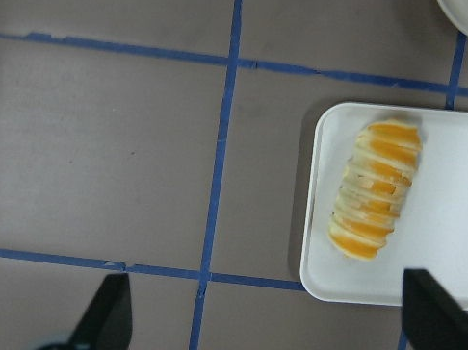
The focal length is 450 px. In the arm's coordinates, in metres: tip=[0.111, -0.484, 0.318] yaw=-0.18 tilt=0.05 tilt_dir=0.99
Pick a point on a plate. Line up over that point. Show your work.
Plate: pixel (464, 227)
Going straight down, the gripper lands at: (236, 153)
Gap right in the image ≈ 0.253 m
Gap up in the image ≈ -0.089 m
Image right, in the arm's axes = (cos(yaw), sin(yaw)) = (cos(-0.18), sin(-0.18)) = (0.984, -0.179)
Image up, in the arm's axes = (-sin(yaw), cos(yaw)) = (0.179, 0.984)
Move = gap right * image right + gap up * image up = 0.253 * (0.984, -0.179) + (-0.089) * (0.179, 0.984) = (0.233, -0.133) m
Target = tip + move = (0.111, -0.484) + (0.233, -0.133) = (0.344, -0.617) m
Distance to move = sqrt(0.233^2 + (-0.133)^2) = 0.268 m
Already lined up (within 0.02 m)? 0.268 >= 0.02, so no
